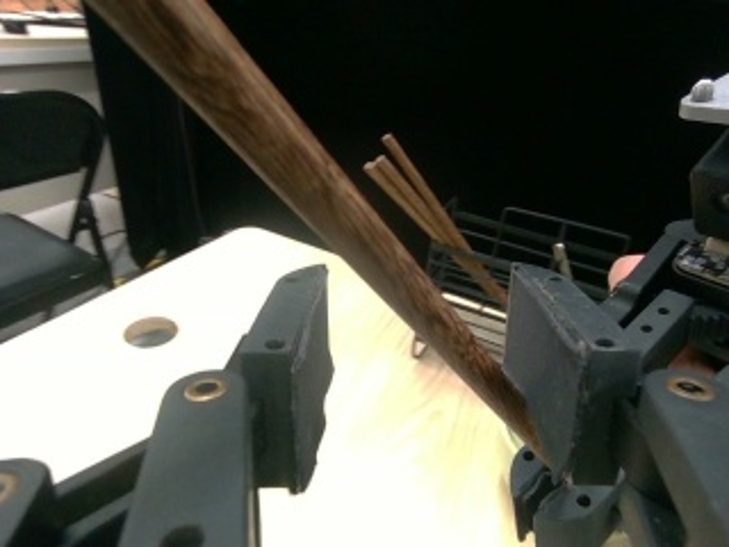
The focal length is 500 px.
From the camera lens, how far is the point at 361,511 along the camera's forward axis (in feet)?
1.102

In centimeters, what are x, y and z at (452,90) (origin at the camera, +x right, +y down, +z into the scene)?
(17.9, -37.5, 100.6)

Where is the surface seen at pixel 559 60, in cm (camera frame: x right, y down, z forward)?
(34.8, -38.1, 87.2)

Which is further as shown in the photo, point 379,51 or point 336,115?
point 336,115

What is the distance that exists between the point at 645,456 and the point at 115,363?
448 millimetres

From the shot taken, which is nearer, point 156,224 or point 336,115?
point 336,115

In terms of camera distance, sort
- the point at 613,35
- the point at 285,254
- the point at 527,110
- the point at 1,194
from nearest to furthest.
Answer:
the point at 285,254
the point at 613,35
the point at 527,110
the point at 1,194

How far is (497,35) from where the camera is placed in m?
0.913

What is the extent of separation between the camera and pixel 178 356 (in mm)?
448

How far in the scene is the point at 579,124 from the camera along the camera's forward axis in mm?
897

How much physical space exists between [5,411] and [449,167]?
910 mm

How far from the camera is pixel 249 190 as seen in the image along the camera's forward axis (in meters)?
1.499

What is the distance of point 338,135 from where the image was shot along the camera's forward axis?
121.0 cm

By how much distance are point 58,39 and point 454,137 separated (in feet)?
3.741

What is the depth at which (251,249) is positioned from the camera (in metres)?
0.638

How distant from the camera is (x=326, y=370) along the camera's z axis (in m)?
0.096

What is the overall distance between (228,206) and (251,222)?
0.096 metres

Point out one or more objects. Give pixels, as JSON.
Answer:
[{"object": "chopstick", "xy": [288, 149]}]
